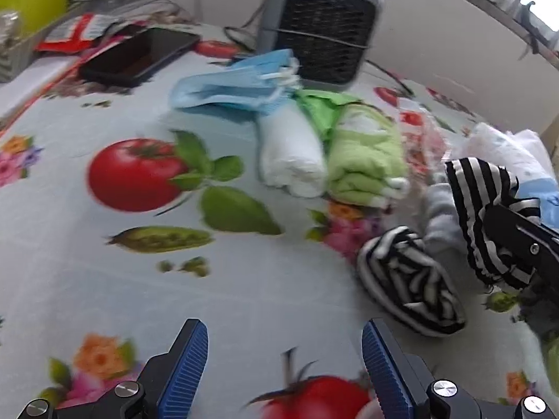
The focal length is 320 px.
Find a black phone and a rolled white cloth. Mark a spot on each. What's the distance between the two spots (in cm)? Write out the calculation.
Black phone: pixel (140, 55), depth: about 26.8 cm
Rolled white cloth: pixel (290, 155), depth: about 19.0 cm
Offset across the image: about 20.3 cm
Depth offset = 26.8 - 19.0 = 7.8 cm
Distance = sqrt(offset across the image^2 + depth offset^2) = sqrt(20.3^2 + 7.8^2) = 21.7 cm
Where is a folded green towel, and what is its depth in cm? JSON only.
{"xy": [366, 163], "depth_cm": 18.8}
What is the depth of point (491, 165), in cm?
15.2
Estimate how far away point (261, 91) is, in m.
0.208
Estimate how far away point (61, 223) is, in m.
0.148
